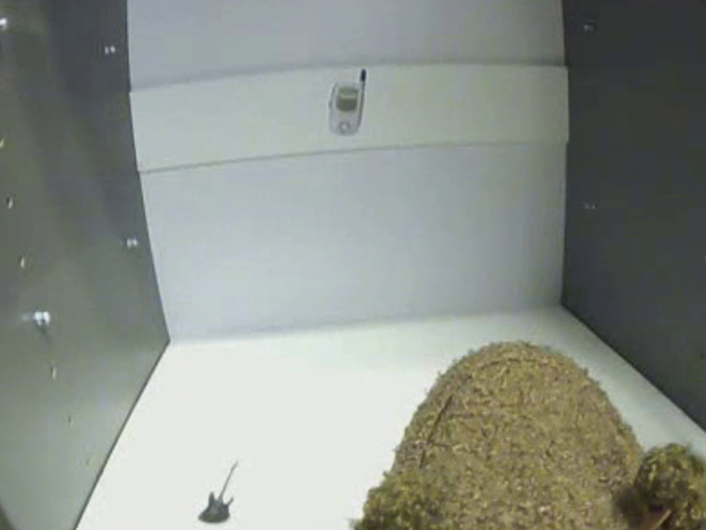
Which is closer to where the photo was taken from, the white panelled wall at (351, 200) or point (19, 122)?
A: the white panelled wall at (351, 200)
B: point (19, 122)
B
Depth check: which is nearer the camera, point (80, 423) or point (458, 211)?
A: point (458, 211)
B: point (80, 423)
B
What's the depth to point (558, 498)?
A: 12.2 centimeters
B: 18.6 centimeters
A
In terms of distance to the camera, which is greater: point (22, 113) or point (88, 189)?
A: point (22, 113)
B: point (88, 189)
B
How far is point (88, 189) to the white panelled wall at (351, 200)?
A: 19.9 centimeters
B: 34.0 centimeters
A
In this picture, how far from the camera is point (238, 251)?
A: 46.0 centimeters
B: 22.3 centimeters
A
Distance, point (558, 498) to point (22, 113)?
A: 29.2 centimeters
B: 57.5 centimeters
C: 41.0 centimeters
D: 80.7 centimeters
A
